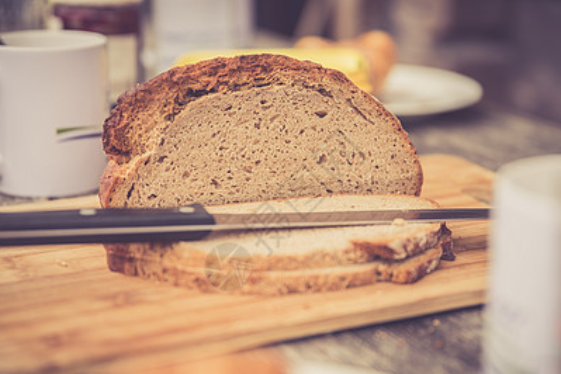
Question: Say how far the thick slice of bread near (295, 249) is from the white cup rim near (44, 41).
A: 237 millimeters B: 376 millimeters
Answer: A

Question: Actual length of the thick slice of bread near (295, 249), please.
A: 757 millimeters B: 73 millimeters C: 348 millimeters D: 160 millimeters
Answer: D

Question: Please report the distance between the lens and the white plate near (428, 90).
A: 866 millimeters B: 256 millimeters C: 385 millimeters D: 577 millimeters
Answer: A

